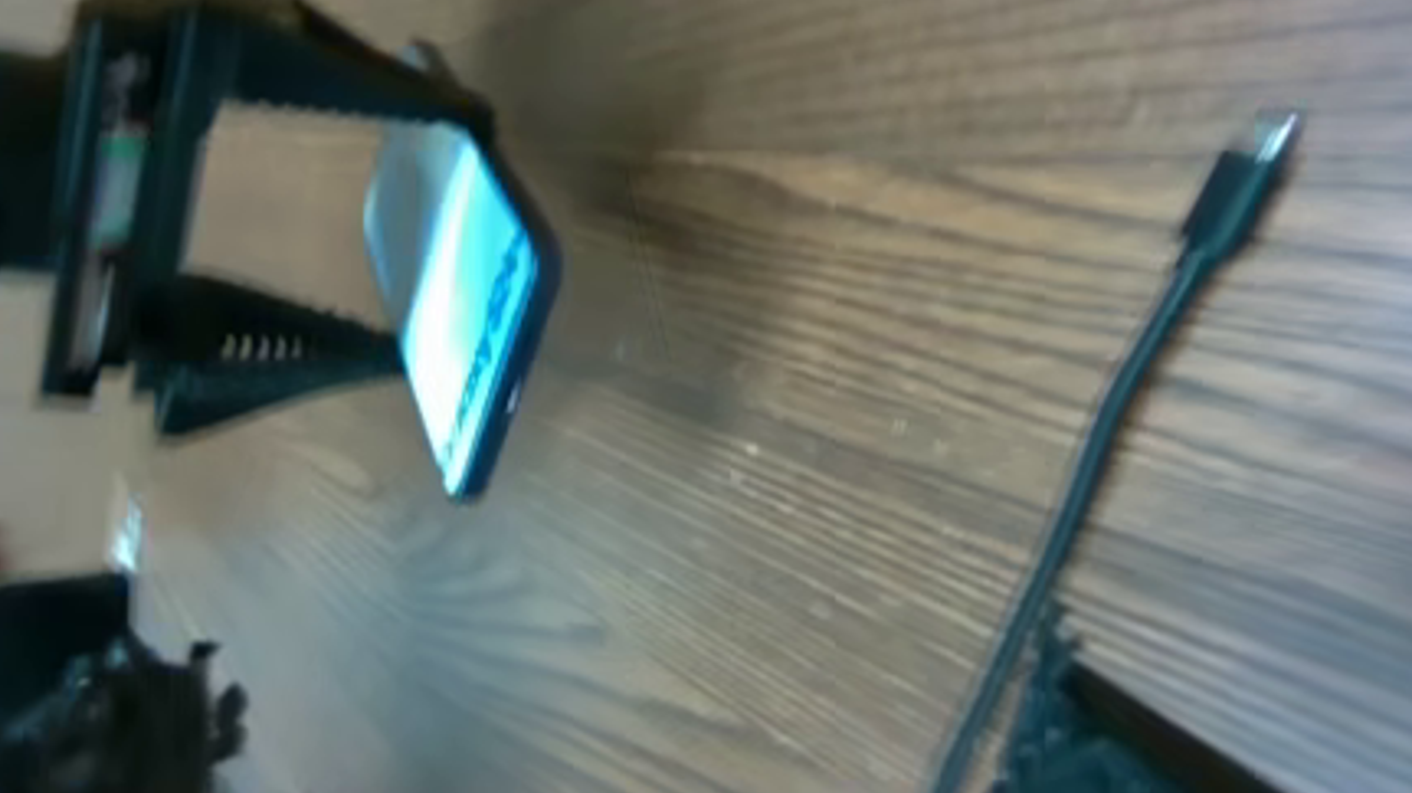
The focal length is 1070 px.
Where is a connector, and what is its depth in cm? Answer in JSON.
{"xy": [1249, 172], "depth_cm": 19.7}
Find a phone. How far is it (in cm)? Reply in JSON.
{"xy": [463, 240], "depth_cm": 27.8}
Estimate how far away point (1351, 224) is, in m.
0.189
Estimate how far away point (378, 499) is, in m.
0.507
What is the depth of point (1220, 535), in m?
0.206
